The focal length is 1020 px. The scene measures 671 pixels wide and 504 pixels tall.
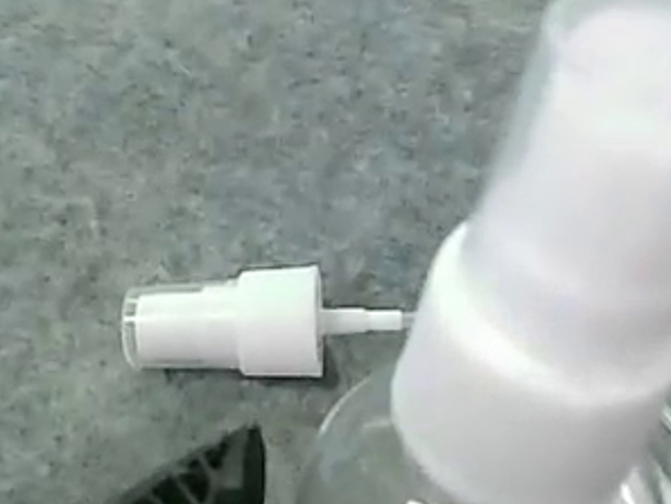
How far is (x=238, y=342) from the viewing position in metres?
0.215

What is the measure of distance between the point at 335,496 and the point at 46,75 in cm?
18.5

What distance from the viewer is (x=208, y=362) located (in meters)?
0.219

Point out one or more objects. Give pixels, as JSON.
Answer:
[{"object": "upright spray-topped bottle", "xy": [541, 387]}]

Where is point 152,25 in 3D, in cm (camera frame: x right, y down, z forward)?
(-5.1, -6.3, 28.5)

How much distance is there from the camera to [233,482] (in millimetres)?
122

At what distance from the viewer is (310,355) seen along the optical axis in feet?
0.700

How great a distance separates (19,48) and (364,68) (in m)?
0.095

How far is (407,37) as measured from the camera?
11.07 inches

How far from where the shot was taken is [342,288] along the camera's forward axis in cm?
23.3

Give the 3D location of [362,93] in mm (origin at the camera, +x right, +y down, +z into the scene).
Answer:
(7, -42, 269)

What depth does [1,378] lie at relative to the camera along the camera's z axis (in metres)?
0.220

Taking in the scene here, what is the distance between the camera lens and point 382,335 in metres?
0.226

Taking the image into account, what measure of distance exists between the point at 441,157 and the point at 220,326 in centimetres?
7.6
